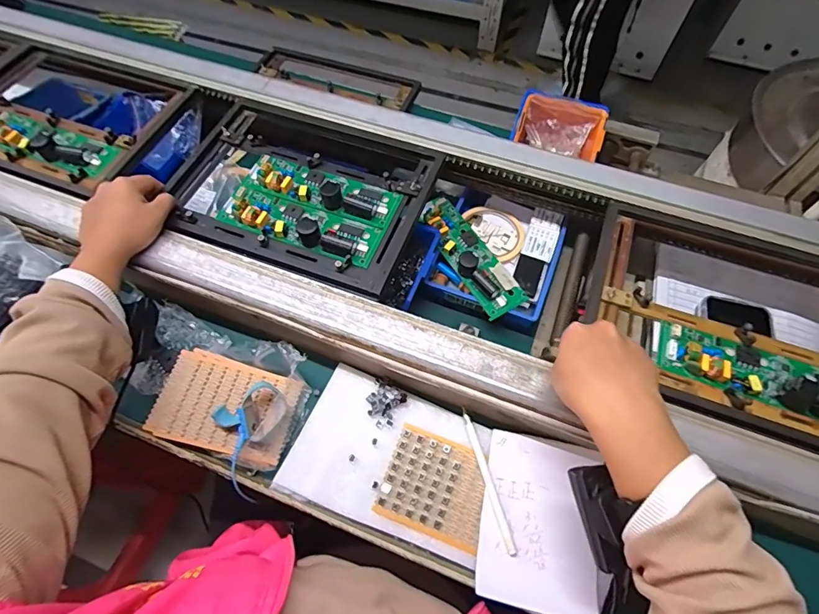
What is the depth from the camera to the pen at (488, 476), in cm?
41.0
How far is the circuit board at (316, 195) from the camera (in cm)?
51.8
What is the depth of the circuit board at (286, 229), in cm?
49.1
